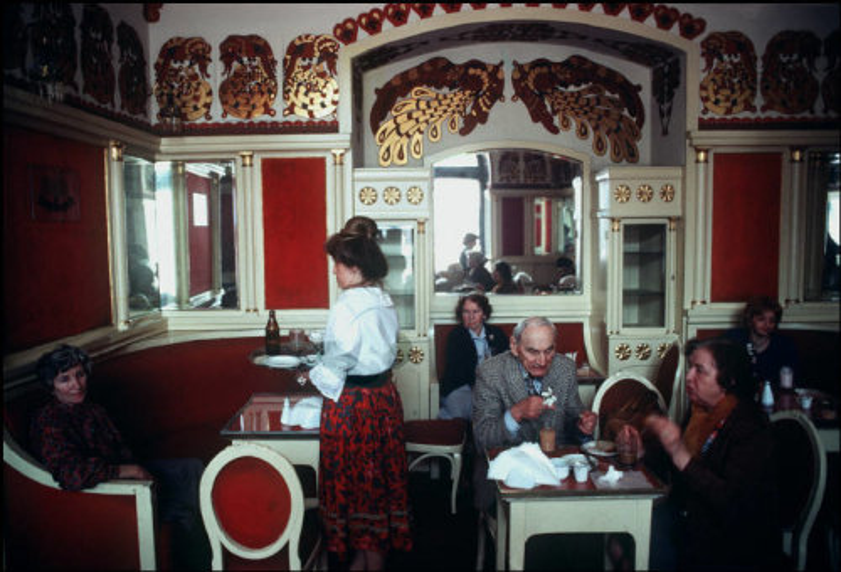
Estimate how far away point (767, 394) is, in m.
2.282
